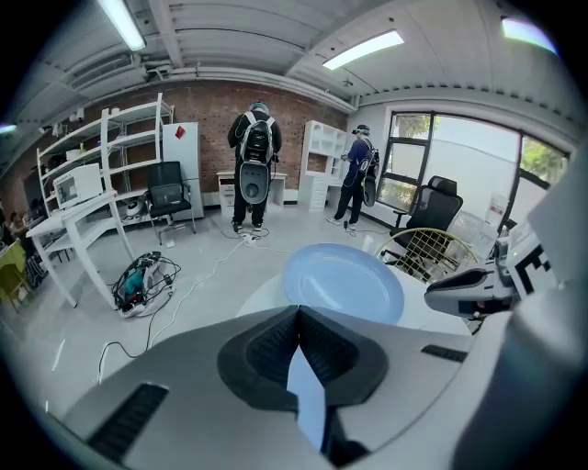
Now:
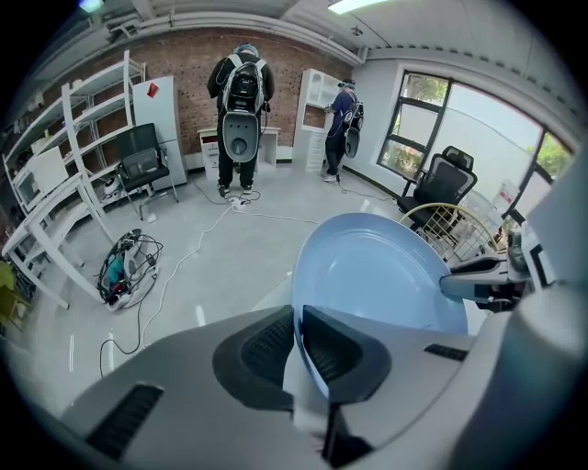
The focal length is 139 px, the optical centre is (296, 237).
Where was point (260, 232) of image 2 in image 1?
[268, 264]
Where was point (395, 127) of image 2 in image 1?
[388, 165]
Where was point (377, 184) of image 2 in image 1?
[375, 219]
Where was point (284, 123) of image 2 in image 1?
[290, 169]
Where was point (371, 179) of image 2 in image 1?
[370, 215]
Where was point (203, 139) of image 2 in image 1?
[221, 181]
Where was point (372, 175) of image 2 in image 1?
[371, 212]
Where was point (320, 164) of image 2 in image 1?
[322, 205]
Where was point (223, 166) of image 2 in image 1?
[238, 206]
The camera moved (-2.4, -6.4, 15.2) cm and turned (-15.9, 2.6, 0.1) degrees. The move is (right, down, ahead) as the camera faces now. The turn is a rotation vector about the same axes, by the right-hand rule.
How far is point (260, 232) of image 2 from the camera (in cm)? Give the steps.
In image 1: (268, 264)
Lens distortion: small
Without the rotation = (268, 264) rotated by (15.9, -2.6, -0.1) degrees = (262, 225)
Disparity in y = 225 - 232 = -7 px, too small to triangulate
Depth by eye ≈ 113.7 cm
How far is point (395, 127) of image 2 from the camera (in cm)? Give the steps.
In image 1: (388, 165)
Lens distortion: too large to triangulate
Depth by eye ≈ 195.5 cm
